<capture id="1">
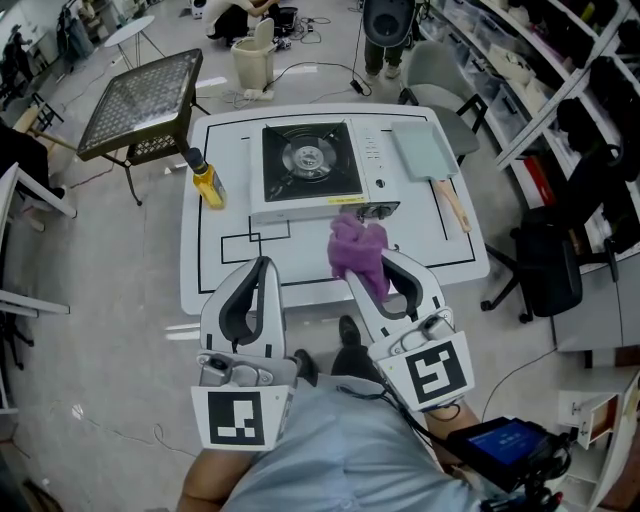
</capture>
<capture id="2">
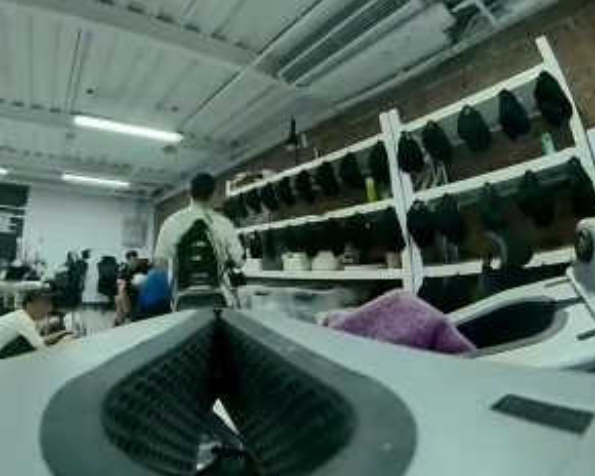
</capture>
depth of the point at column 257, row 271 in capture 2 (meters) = 3.01
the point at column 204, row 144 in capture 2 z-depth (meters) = 4.25
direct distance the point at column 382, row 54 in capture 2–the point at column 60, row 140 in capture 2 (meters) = 4.33
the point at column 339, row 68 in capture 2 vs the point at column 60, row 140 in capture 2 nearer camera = point at column 339, row 68 in capture 2
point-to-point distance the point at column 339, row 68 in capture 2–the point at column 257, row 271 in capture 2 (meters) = 1.98
